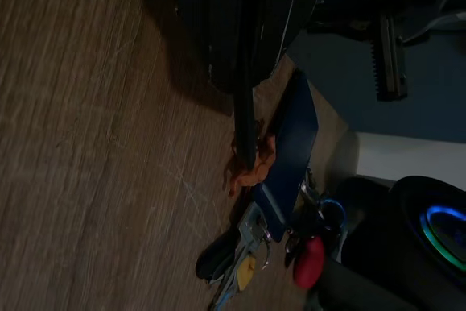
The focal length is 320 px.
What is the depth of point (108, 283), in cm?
10.8
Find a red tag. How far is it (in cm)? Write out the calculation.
Position in the image: (309, 261)
Opposite edges: (297, 285), (322, 243)
Size in pixels = sqrt((322 - 297)^2 + (285 - 243)^2) = 49 px
Real size ≈ 4.3 cm
Depth = focal length * real size / size in pixels = 320 * 4.3 / 49 = 28.1 cm
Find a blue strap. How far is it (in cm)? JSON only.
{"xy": [293, 137], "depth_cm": 21.9}
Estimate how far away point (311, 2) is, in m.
0.067
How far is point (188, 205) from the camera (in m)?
0.141
